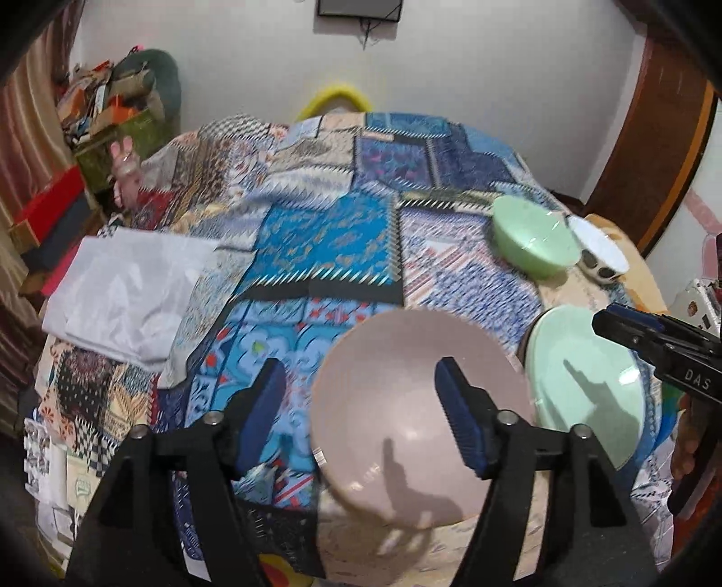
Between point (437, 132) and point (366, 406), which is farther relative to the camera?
point (437, 132)

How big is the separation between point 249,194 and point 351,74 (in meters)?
1.15

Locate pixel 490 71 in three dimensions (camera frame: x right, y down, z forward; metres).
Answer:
(0.741, -1.269, 1.086)

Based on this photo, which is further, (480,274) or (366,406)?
(480,274)

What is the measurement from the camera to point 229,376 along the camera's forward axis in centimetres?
22.0

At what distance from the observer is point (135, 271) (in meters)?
0.42

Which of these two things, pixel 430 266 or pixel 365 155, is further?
pixel 365 155

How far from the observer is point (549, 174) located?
1.66 meters

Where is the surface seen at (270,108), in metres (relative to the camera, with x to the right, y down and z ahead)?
(-0.492, -0.989, 1.203)

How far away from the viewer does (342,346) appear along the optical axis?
0.19m

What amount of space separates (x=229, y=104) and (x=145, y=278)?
1258 millimetres

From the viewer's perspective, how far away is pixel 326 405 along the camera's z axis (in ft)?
0.54

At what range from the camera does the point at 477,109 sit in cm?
129.6

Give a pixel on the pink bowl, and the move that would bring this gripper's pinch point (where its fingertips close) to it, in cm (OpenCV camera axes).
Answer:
(420, 420), offset (4.7, 6.7, 7.0)

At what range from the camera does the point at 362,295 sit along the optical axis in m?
0.28

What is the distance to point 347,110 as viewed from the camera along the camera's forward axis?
127.4 cm

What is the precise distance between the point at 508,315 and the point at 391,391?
0.522 ft

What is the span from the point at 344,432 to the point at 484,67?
1786mm
